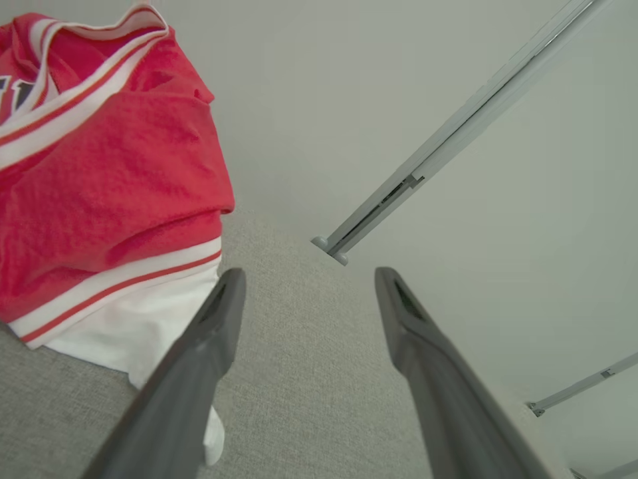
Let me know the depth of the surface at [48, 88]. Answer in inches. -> 6.7 in, roughly.
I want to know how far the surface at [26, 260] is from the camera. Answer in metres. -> 0.143 m, roughly.
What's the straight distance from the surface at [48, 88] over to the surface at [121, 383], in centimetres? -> ~16.0 cm
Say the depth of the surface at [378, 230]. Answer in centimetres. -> Its depth is about 81.6 cm.
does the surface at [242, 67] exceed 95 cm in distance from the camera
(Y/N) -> N
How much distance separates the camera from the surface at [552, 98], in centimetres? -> The depth is 65.6 cm.
